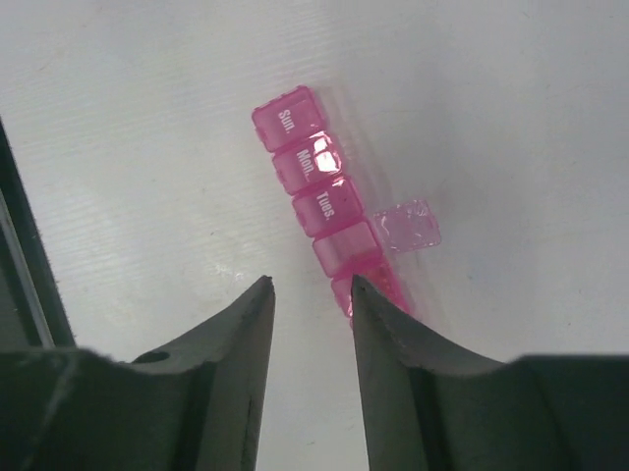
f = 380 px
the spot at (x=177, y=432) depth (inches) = 2.2
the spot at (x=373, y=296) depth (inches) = 4.6
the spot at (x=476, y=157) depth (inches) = 9.3
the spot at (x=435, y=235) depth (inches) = 8.2
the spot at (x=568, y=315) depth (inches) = 9.8
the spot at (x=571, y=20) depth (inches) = 8.5
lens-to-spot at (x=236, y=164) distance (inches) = 10.0
